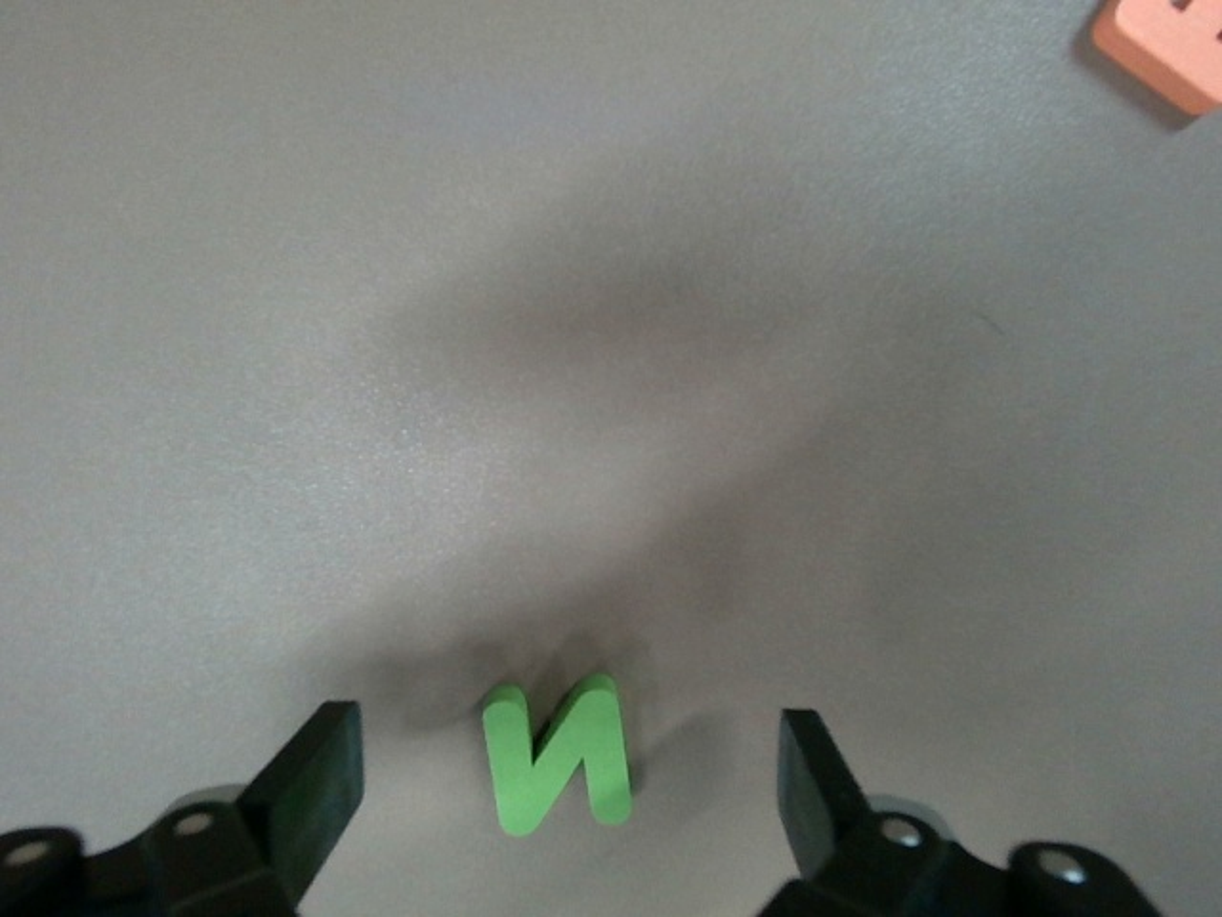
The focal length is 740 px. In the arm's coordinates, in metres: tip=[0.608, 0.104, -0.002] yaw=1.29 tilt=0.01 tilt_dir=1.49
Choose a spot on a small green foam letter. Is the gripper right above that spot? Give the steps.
Small green foam letter: at (587, 725)
Where the gripper would land: (570, 746)
Offset right in the image: about 0.004 m
Offset up in the image: about 0.006 m
Image right, in the arm's axes = (cos(yaw), sin(yaw)) = (cos(1.29), sin(1.29)) = (0.277, 0.961)
Image up, in the arm's axes = (-sin(yaw), cos(yaw)) = (-0.961, 0.277)
Move = offset right * image right + offset up * image up = 0.004 * (0.277, 0.961) + 0.006 * (-0.961, 0.277) = (-0.005, 0.006) m
New position = tip + move = (0.608, 0.104) + (-0.005, 0.006) = (0.603, 0.110) m
Length of the move = sqrt((-0.005)^2 + 0.006^2) = 0.008 m
Lined up (within 0.02 m)? 0.008 < 0.02, so yes
